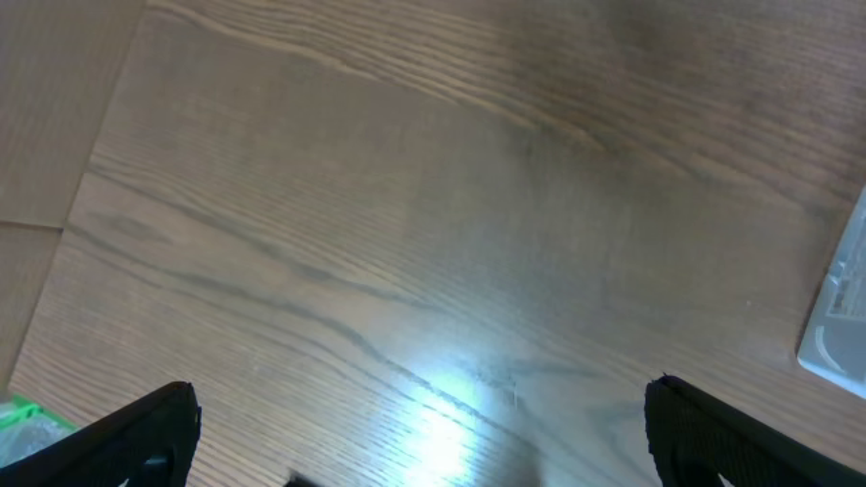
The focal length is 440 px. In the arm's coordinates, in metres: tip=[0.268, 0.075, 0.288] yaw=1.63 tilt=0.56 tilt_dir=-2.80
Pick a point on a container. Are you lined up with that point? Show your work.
Container: at (838, 311)
Spot straight below the gripper: (493, 308)
Error right in the picture ≈ 0.272 m
Error up in the picture ≈ 0.002 m
Picture right, in the arm's axes = (cos(yaw), sin(yaw)) = (cos(1.63), sin(1.63)) = (-0.059, 0.998)
Picture up, in the arm's axes = (-sin(yaw), cos(yaw)) = (-0.998, -0.059)
Move = error right * picture right + error up * picture up = 0.272 * (-0.059, 0.998) + 0.002 * (-0.998, -0.059) = (-0.018, 0.271) m
Target = tip + move = (0.268, 0.075) + (-0.018, 0.271) = (0.250, 0.346) m
Distance to move = sqrt((-0.018)^2 + 0.271^2) = 0.272 m
Lined up (within 0.02 m)? 0.272 >= 0.02, so no
